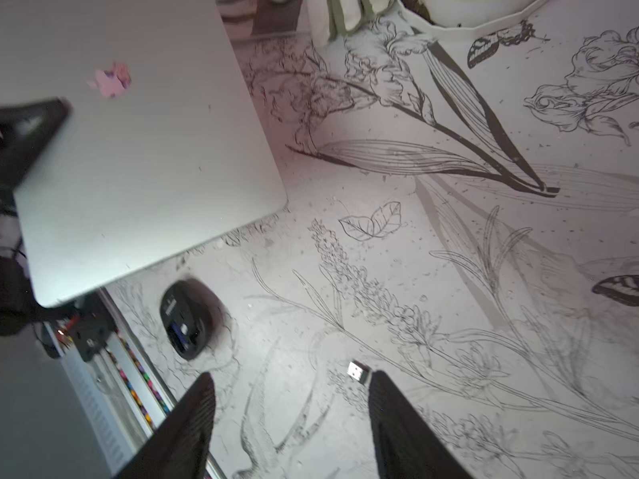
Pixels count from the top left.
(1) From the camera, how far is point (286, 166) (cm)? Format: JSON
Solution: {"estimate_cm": 34}
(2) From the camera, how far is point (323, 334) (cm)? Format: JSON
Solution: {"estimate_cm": 30}
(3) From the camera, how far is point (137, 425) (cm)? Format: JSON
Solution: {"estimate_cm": 34}
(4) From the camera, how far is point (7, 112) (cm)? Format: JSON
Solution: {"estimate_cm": 18}
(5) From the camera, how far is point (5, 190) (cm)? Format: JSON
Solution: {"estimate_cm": 18}
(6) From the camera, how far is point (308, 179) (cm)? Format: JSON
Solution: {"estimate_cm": 33}
